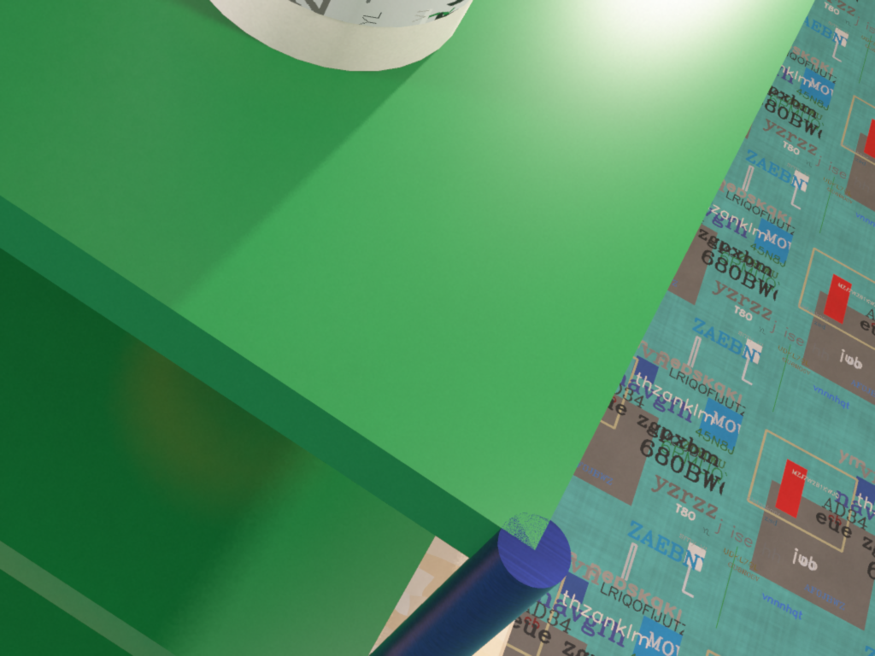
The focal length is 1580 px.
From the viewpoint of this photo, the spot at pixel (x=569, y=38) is 36.7 cm away.
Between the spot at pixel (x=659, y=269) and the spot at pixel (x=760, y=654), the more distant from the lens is the spot at pixel (x=760, y=654).
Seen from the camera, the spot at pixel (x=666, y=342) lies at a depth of 186.9 cm.
